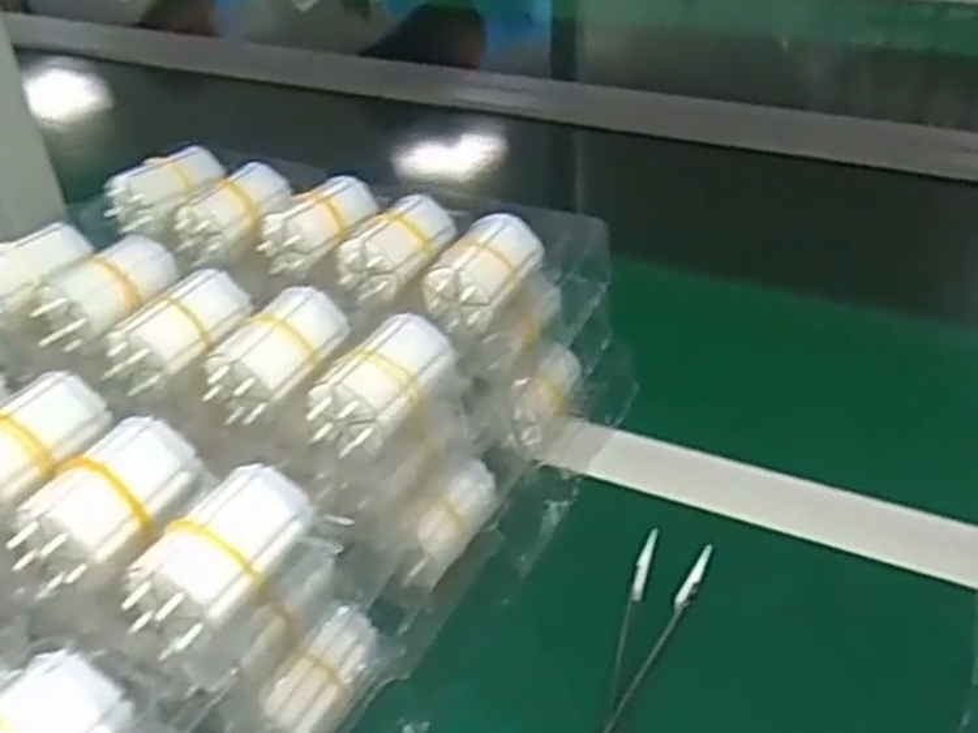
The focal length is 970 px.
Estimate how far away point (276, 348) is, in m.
0.401
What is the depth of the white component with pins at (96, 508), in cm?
34.0
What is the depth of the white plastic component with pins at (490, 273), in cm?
45.9
